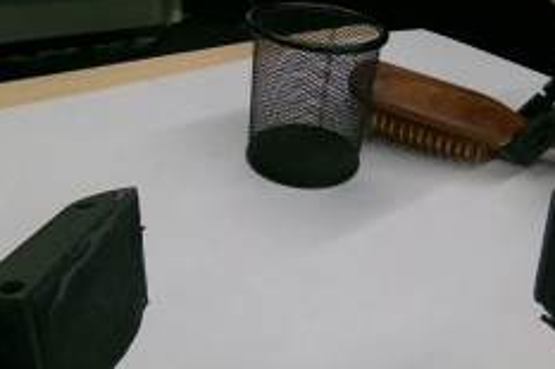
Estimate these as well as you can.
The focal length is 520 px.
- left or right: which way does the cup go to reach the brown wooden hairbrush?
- Right
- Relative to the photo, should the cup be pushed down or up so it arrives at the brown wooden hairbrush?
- Down
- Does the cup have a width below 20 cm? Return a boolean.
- True
